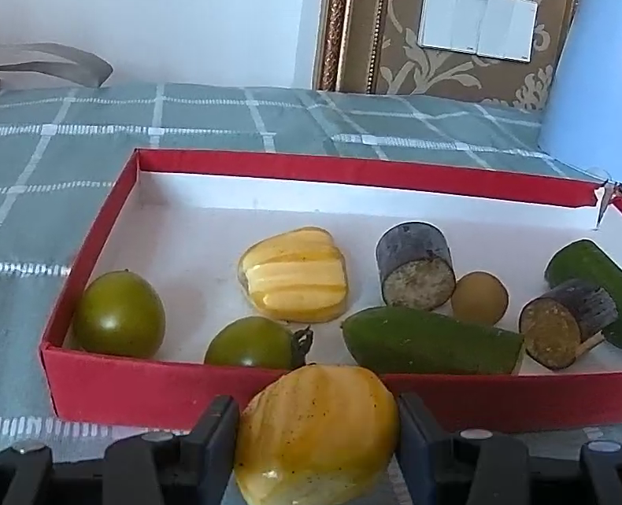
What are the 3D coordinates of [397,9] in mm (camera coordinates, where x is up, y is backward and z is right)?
(308, -696, 108)

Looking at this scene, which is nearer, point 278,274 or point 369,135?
point 278,274

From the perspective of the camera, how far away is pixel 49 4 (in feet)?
2.193

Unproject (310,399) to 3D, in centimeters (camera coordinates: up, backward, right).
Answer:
(-3.4, -13.4, 0.0)

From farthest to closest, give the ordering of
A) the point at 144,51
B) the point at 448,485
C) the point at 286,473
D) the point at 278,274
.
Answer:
the point at 144,51, the point at 278,274, the point at 286,473, the point at 448,485

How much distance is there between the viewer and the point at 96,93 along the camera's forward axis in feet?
1.794

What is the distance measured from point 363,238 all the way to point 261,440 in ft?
0.693

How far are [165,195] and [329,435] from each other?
0.242 m

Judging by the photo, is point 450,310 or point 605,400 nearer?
point 605,400

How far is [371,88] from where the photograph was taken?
0.735 meters

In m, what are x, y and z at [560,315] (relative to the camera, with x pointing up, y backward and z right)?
(-0.027, -0.236, 0.107)

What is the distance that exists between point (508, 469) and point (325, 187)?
0.276 m

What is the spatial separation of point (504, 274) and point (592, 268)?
0.173 feet

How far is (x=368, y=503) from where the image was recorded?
0.177m

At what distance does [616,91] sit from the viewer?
487 mm

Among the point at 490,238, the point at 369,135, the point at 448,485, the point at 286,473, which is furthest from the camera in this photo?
the point at 369,135

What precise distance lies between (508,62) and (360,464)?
757 mm

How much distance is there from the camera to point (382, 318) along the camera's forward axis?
0.221 meters

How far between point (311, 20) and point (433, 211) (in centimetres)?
44.7

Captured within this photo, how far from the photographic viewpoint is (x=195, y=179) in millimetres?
340

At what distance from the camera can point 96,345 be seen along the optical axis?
20.1 centimetres

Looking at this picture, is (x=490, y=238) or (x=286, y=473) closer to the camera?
(x=286, y=473)

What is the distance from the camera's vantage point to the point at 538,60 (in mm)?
771
